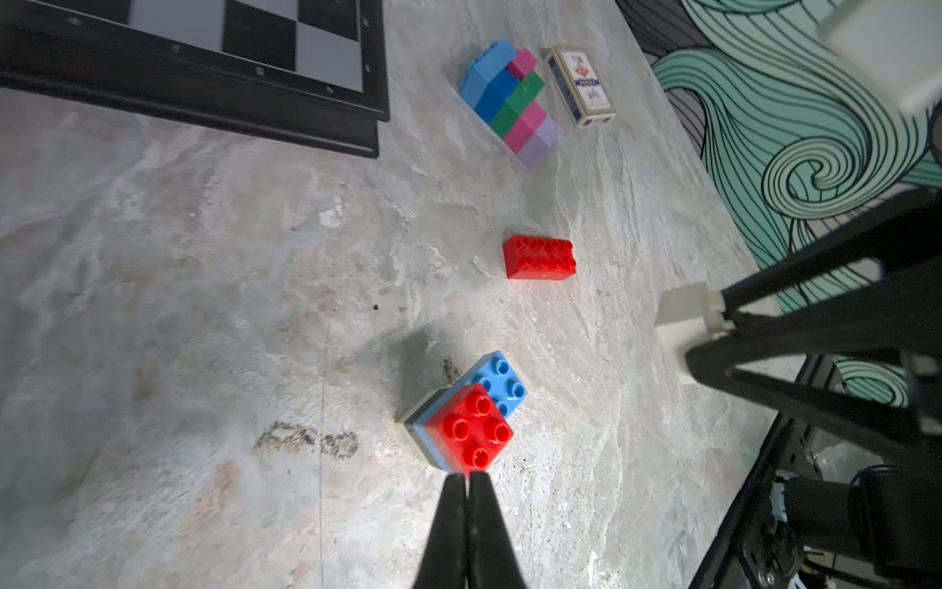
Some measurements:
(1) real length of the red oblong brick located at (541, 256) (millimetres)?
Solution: It's 65 mm long.
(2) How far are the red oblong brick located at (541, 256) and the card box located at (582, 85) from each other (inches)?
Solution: approx 9.6 in
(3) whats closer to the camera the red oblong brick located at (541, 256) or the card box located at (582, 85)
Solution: The nearer one is the red oblong brick.
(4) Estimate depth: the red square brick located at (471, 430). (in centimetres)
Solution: I'd estimate 17.0 cm.
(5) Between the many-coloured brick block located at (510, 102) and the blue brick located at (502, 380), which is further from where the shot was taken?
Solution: It would be the many-coloured brick block.
